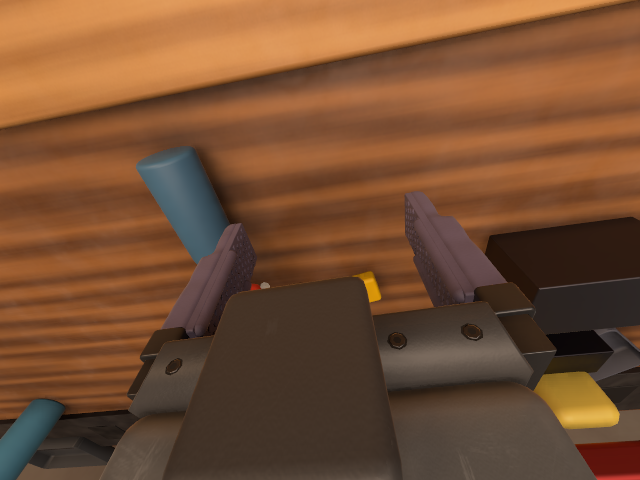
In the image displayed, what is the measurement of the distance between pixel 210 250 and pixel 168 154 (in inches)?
3.81

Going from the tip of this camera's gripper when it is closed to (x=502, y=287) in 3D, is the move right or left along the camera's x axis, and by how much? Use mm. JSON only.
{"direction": "right", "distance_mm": 54}

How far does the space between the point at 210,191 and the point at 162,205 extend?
4.3 centimetres

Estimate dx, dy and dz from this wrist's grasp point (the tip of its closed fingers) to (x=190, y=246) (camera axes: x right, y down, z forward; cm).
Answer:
(-13.4, 1.4, 10.6)

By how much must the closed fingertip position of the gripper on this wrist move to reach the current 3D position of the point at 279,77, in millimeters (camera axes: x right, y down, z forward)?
(-37, -131, 64)

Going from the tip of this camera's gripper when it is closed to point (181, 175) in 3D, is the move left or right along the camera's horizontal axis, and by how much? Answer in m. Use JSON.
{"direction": "left", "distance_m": 0.123}

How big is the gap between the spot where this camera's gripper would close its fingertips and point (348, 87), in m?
0.145

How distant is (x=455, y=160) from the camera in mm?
265

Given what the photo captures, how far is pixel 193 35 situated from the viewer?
0.637 ft

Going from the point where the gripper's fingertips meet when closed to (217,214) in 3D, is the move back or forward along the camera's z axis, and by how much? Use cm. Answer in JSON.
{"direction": "forward", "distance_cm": 10.4}

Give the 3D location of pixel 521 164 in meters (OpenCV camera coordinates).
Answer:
(0.207, -0.078, 0.267)

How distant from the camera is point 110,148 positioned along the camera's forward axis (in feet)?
0.840

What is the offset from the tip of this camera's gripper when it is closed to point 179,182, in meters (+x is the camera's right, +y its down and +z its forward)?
(-0.125, -0.043, 0.068)

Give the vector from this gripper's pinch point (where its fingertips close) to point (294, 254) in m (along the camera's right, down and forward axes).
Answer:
(-0.036, 0.026, 0.178)

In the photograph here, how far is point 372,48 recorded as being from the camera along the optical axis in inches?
7.85

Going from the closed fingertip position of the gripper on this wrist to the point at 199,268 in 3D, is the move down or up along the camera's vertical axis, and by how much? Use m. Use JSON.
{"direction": "down", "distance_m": 0.021}

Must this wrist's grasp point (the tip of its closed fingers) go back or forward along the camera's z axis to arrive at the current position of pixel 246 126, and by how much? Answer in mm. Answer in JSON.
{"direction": "forward", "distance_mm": 87}

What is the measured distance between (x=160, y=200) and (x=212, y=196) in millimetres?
44

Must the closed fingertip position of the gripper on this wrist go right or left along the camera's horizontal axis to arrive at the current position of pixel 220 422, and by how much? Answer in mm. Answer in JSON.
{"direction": "left", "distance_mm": 17}

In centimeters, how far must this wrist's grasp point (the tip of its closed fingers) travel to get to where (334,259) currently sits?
18.7
